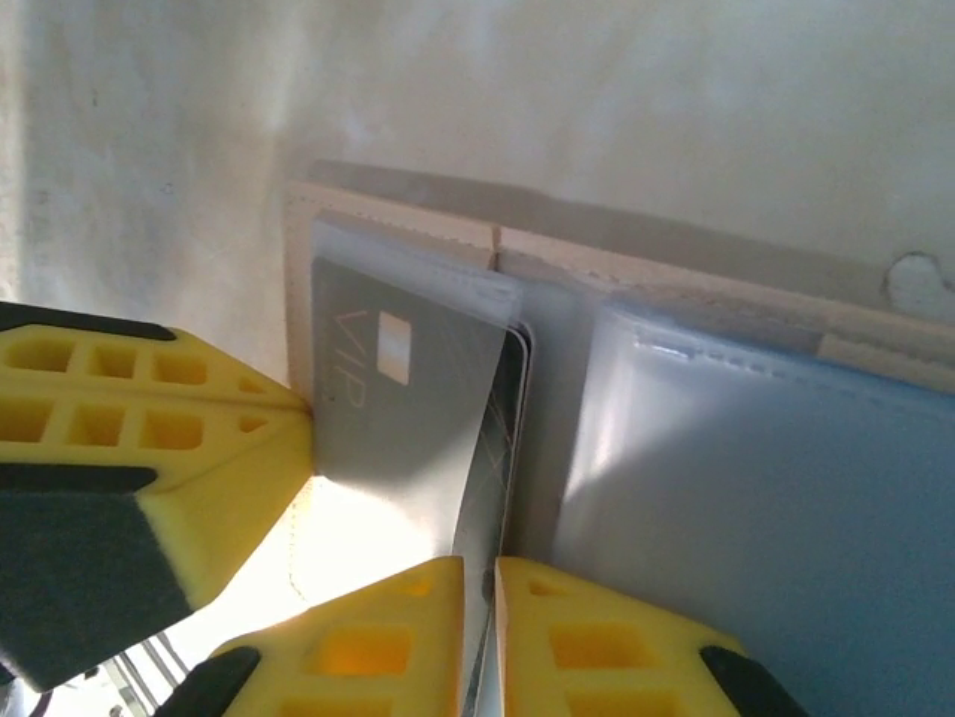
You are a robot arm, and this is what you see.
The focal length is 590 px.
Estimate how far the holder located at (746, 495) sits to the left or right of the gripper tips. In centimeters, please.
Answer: From here, 3.2 cm right.
